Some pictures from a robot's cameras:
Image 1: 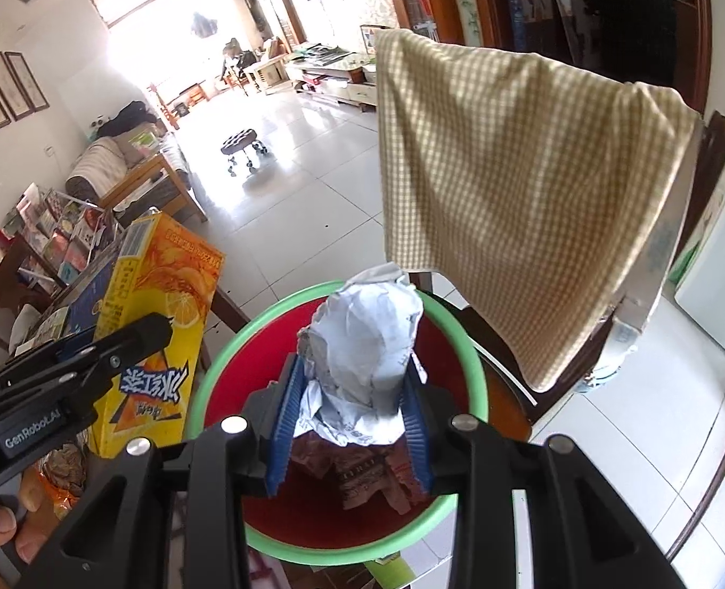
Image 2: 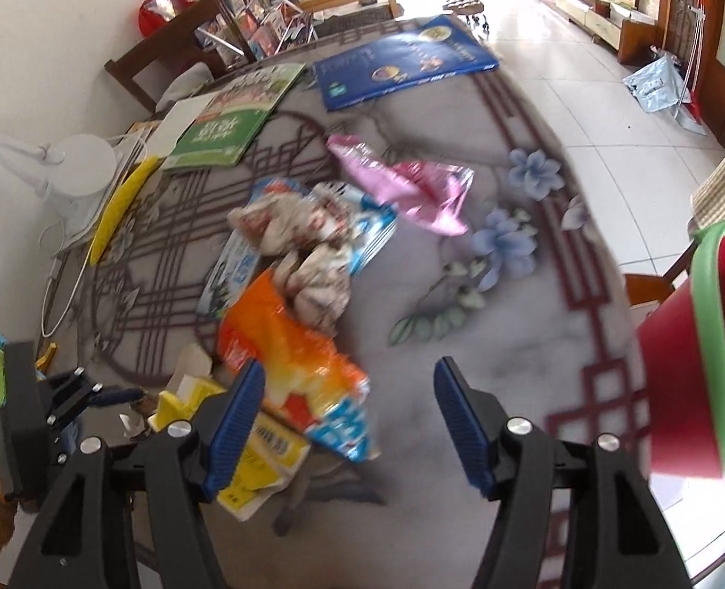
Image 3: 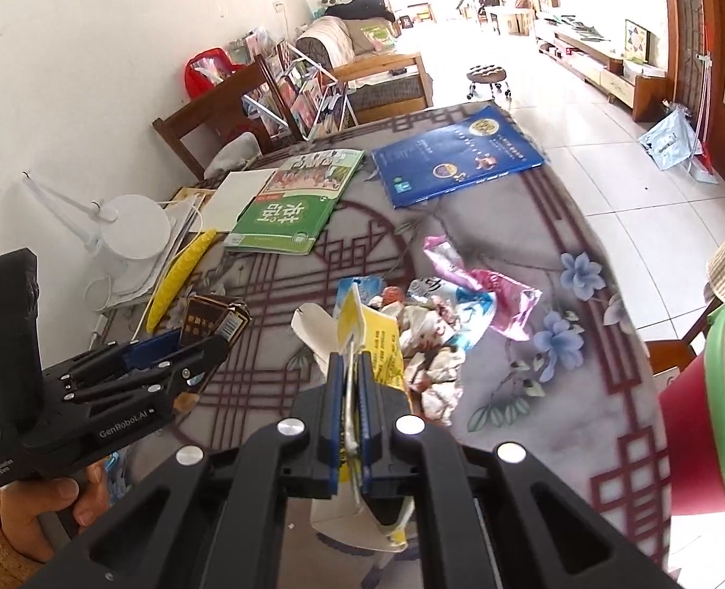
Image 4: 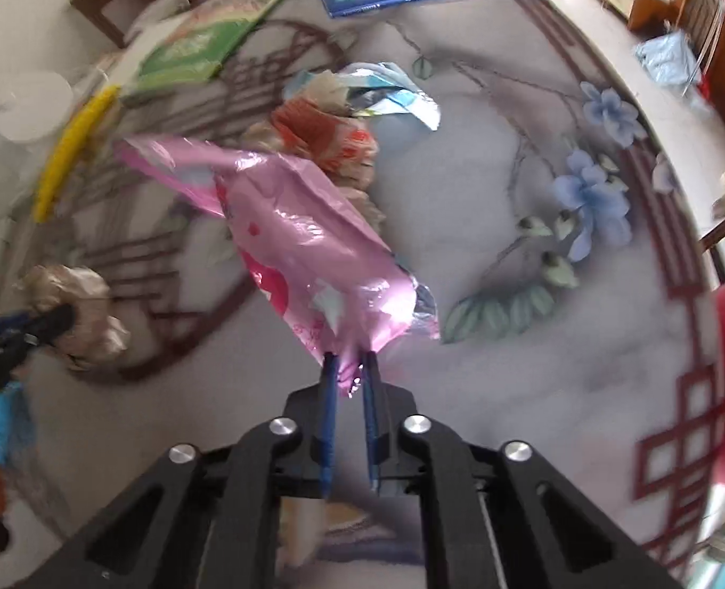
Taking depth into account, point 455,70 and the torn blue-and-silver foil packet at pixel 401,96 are 7.7 cm apart.
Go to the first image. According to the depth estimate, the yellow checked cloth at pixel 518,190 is 31.2 cm from the camera.
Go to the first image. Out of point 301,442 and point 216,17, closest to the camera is point 301,442.
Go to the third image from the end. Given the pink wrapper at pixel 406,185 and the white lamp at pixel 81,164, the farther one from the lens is the white lamp.
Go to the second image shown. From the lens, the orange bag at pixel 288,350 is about 17.9 cm away.
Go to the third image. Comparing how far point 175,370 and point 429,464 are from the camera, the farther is point 175,370.
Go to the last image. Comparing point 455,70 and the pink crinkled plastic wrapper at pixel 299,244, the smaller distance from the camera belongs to the pink crinkled plastic wrapper at pixel 299,244.
